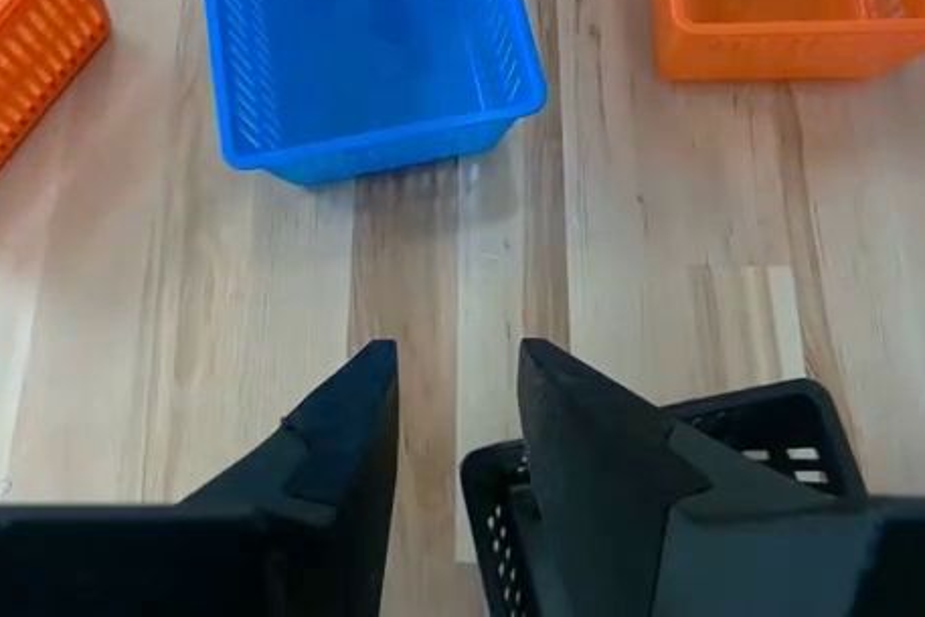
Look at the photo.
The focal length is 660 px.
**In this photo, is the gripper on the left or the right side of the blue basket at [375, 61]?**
right

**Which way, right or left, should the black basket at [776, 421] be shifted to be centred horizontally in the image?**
left

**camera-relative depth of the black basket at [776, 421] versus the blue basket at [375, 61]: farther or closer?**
closer

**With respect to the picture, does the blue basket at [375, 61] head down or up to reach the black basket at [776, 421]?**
down

